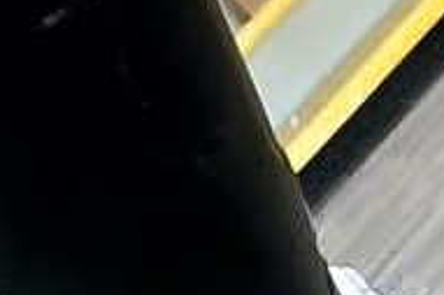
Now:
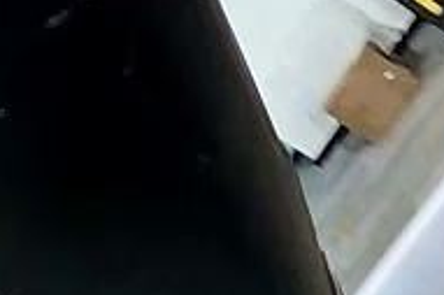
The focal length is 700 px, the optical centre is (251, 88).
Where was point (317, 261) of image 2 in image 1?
on the gripper
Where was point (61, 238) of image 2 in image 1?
on the gripper
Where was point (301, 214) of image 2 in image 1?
on the gripper
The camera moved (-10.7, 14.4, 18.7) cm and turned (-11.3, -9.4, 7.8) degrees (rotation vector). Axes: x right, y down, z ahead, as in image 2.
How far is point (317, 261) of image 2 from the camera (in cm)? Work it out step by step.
Same point in image 1: it moves with the camera, so can't triangulate
Estimated depth ≈ 8.0 cm
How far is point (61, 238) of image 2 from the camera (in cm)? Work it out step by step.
Same point in image 1: it moves with the camera, so can't triangulate
Estimated depth ≈ 6.4 cm
